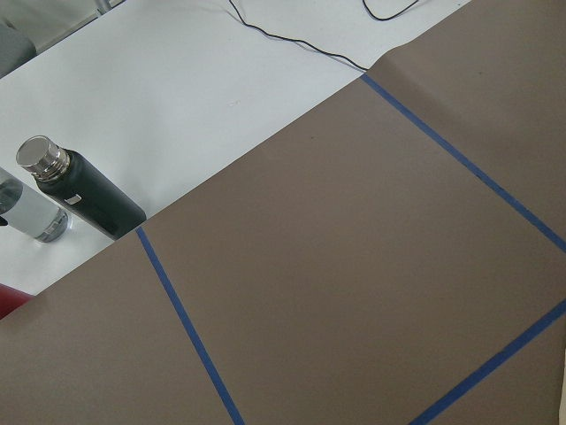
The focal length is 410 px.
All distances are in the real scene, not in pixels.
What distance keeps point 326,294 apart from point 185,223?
221 mm

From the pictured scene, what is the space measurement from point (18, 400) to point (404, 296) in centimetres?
48.8

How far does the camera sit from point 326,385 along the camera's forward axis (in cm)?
44.2

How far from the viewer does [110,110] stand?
0.855m

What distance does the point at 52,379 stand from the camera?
0.510 metres

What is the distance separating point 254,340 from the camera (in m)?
0.480

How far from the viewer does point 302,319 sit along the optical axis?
0.479 m

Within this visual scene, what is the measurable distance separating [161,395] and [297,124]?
0.400m

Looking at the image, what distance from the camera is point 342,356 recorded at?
0.452 meters

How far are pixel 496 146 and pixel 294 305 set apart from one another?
1.068ft

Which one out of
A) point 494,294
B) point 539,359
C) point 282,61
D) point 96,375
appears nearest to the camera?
point 539,359

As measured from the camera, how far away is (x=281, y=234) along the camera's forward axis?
0.533 meters

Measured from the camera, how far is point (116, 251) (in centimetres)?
57.5

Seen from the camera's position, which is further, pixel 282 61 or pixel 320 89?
pixel 282 61

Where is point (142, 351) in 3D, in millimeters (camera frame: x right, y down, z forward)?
(-172, 166, 502)

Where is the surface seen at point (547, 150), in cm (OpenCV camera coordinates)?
(32.8, -7.9, 50.8)

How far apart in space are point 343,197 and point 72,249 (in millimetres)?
493

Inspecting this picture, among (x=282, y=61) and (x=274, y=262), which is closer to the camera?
(x=274, y=262)

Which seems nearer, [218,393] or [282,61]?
[218,393]

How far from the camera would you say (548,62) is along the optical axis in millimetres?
565

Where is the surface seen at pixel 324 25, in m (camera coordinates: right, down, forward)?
(0.083, -0.386, 0.837)

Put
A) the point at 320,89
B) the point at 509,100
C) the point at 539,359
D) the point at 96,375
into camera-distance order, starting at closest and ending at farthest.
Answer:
the point at 539,359 < the point at 96,375 < the point at 509,100 < the point at 320,89

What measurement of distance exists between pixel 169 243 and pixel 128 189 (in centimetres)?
24.4
